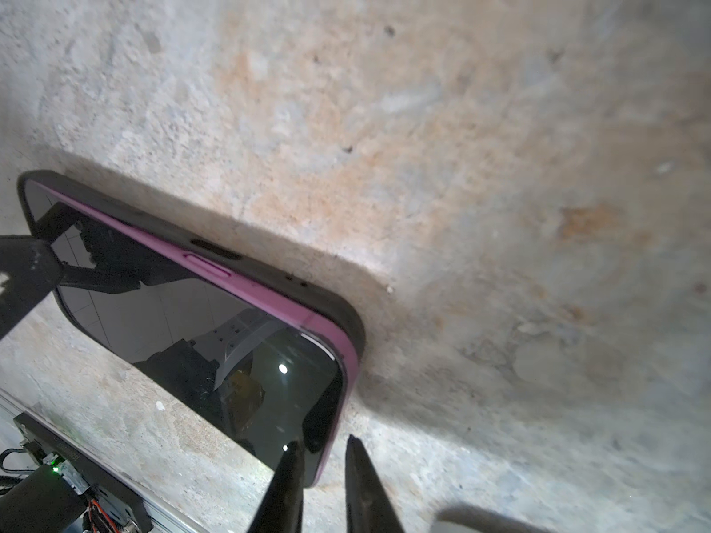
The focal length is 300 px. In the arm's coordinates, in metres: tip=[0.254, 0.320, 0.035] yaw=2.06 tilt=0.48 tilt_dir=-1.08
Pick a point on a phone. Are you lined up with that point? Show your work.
Phone: at (249, 341)
Spot straight below the gripper: (321, 447)
Gap right in the image ~ -0.028 m
Gap up in the image ~ 0.028 m
Image right, in the arm's axes = (cos(yaw), sin(yaw)) = (cos(2.06), sin(2.06)) = (-0.470, 0.883)
Image up, in the arm's axes = (-sin(yaw), cos(yaw)) = (-0.883, -0.470)
Move = gap right * image right + gap up * image up = -0.028 * (-0.470, 0.883) + 0.028 * (-0.883, -0.470) = (-0.012, -0.038) m
Target = tip + move = (0.254, 0.320) + (-0.012, -0.038) = (0.242, 0.282) m
Distance to move = sqrt((-0.012)**2 + (-0.038)**2) = 0.040 m
Lined up (within 0.02 m)? 0.040 >= 0.02, so no
